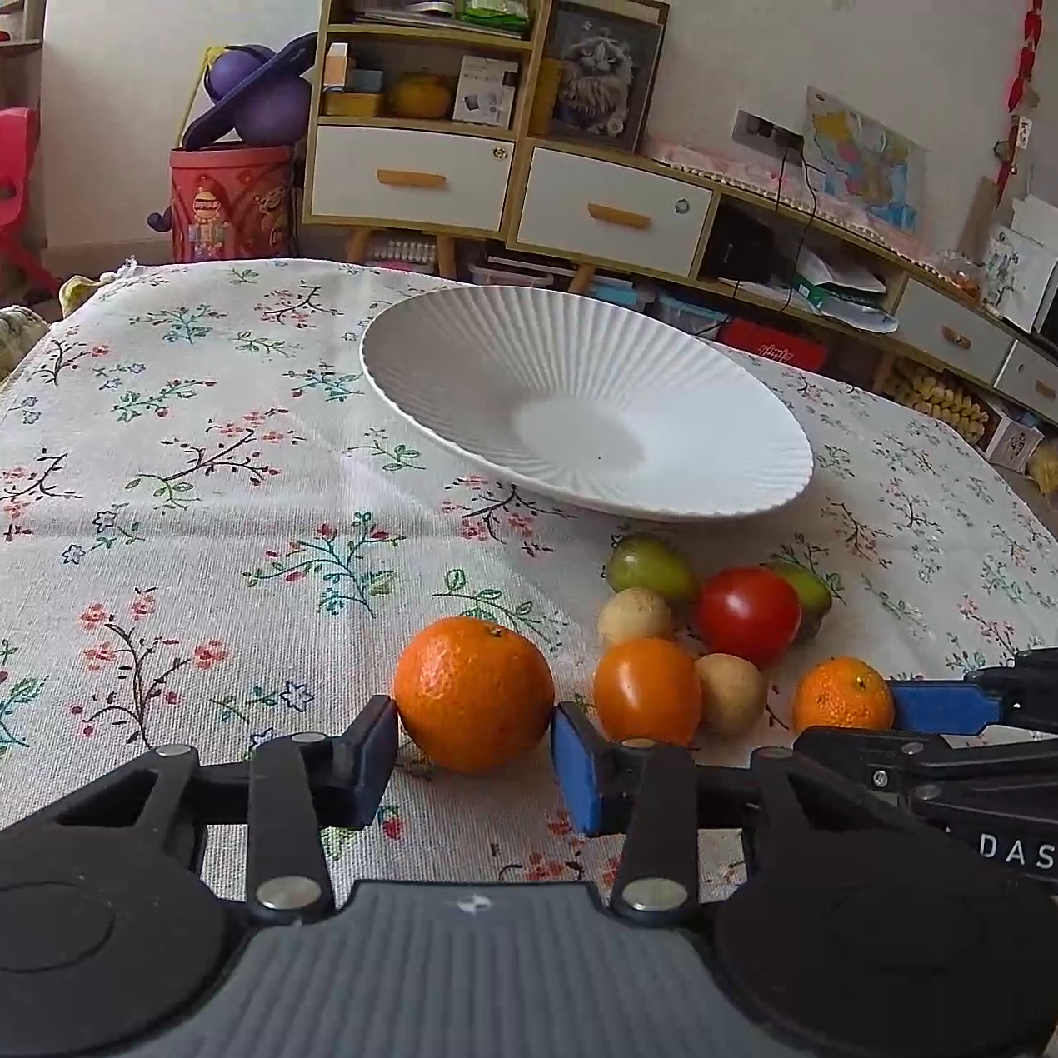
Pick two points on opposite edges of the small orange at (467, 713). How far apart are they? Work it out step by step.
Real span ≈ 3.6 cm
Endpoints: (454, 770), (490, 623)
Apparent span = sqrt((490 - 454)^2 + (770 - 623)^2) = 151 px
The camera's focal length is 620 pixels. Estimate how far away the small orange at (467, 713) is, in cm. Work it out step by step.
Distance = focal length * real span / apparent span = 620 * 3.6 / 151 = 14.8 cm
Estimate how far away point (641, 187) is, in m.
0.98
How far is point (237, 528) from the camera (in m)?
0.21
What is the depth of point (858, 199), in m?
1.11
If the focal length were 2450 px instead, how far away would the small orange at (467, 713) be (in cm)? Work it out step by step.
Distance = focal length * real span / apparent span = 2450 * 3.6 / 151 = 58.4 cm
